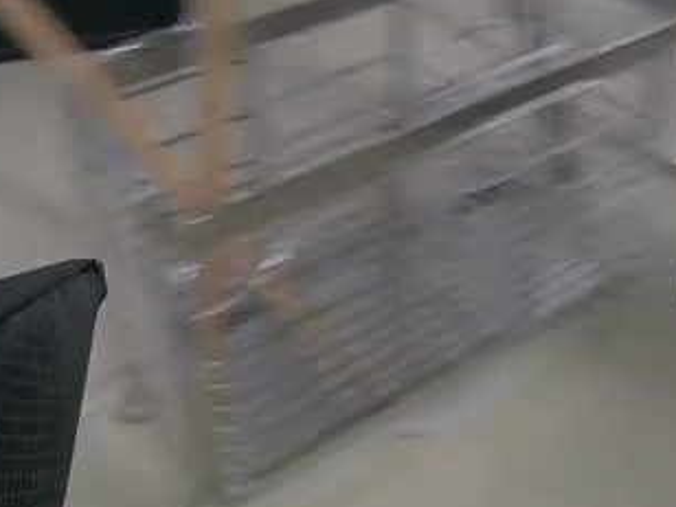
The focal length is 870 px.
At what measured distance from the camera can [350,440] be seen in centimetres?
32.5

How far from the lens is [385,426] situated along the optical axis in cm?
33.0

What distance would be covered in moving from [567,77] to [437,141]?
50 millimetres

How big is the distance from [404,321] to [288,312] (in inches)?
1.87

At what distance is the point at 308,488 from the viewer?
30.9cm

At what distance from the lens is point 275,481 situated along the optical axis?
1.021 feet

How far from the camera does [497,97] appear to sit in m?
0.259

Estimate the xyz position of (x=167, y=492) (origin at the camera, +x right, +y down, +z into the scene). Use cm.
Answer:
(-6.0, 8.4, 30.7)

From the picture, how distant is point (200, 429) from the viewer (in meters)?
0.285

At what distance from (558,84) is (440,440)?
0.450ft

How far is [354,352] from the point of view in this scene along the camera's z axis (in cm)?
34.7

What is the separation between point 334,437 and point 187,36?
154mm

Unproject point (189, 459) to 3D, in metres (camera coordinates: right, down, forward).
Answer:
(-0.053, 0.074, 0.313)

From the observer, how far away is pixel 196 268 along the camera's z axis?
0.234 metres

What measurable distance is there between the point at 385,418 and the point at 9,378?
0.877ft

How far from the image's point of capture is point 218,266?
0.237 m

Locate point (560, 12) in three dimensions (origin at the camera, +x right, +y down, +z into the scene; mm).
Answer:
(86, -94, 334)

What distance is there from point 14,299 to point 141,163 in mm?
141
